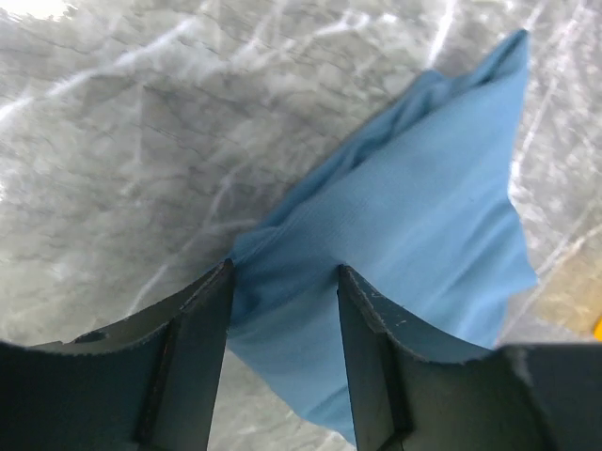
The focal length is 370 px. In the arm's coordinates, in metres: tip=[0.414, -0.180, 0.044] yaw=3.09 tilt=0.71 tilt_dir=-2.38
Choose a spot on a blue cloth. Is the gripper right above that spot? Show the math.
Blue cloth: pixel (408, 206)
Going straight down, the gripper lands at: (276, 263)
Error right in the picture ≈ 0.063 m
Error up in the picture ≈ 0.017 m
Picture right, in the arm's axes = (cos(yaw), sin(yaw)) = (cos(3.09), sin(3.09)) = (-0.999, 0.052)
Picture up, in the arm's axes = (-sin(yaw), cos(yaw)) = (-0.052, -0.999)
Move = error right × picture right + error up × picture up = 0.063 × (-0.999, 0.052) + 0.017 × (-0.052, -0.999) = (-0.064, -0.014) m
Target = tip + move = (0.414, -0.180) + (-0.064, -0.014) = (0.350, -0.194) m
Distance to move = √((-0.064)² + (-0.014)²) = 0.066 m
Lined up (within 0.02 m)? 0.066 ≥ 0.02, so no
